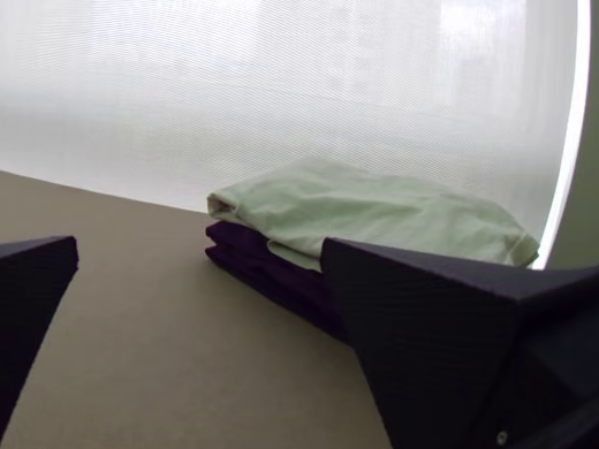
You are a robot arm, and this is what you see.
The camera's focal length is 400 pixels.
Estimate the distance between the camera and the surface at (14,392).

Approximately 2.5 inches.

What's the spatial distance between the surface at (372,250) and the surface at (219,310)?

Approximately 11.2 inches.

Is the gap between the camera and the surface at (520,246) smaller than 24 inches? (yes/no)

Yes.

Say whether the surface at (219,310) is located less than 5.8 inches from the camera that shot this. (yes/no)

No.

